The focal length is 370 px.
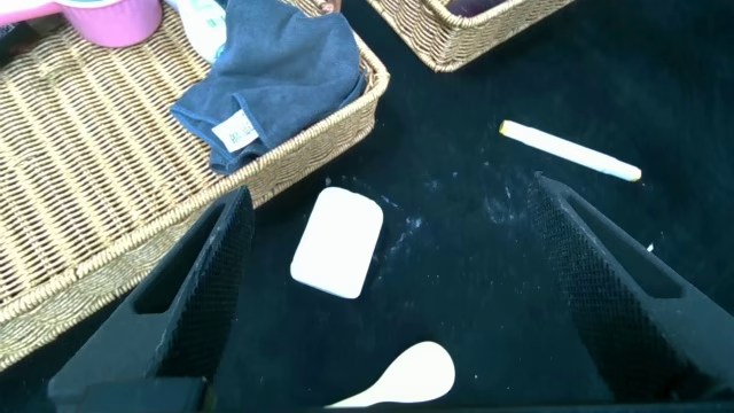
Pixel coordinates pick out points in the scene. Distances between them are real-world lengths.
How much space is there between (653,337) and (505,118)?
0.368 metres

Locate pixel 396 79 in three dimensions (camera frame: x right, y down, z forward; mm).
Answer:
(39, -136, 402)

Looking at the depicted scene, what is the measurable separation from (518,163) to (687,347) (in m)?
0.343

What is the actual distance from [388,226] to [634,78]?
1.237 feet

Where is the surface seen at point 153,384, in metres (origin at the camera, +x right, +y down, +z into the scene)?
(-0.034, 0.030, 0.061)

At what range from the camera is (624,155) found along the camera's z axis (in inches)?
15.96

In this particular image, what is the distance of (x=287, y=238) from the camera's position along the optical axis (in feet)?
1.051

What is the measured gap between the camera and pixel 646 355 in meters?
0.071

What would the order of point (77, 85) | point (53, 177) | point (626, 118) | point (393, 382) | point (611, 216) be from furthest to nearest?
point (626, 118) > point (611, 216) > point (77, 85) > point (53, 177) > point (393, 382)

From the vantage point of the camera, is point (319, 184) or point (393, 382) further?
point (319, 184)

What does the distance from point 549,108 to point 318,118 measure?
276 millimetres

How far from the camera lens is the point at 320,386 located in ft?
0.919

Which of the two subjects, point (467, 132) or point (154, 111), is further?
point (467, 132)

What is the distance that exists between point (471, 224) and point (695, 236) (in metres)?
0.243

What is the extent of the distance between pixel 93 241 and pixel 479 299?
0.322 meters

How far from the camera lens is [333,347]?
292 millimetres

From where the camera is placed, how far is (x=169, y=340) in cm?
7.0

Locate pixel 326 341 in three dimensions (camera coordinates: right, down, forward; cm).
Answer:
(-2.7, 10.8, 29.3)

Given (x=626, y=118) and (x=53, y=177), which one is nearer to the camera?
(x=53, y=177)

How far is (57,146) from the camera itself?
1.033ft

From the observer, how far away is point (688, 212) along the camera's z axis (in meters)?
0.388

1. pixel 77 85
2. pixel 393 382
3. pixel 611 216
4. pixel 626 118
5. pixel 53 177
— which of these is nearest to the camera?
pixel 393 382

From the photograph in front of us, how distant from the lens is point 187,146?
0.330 metres
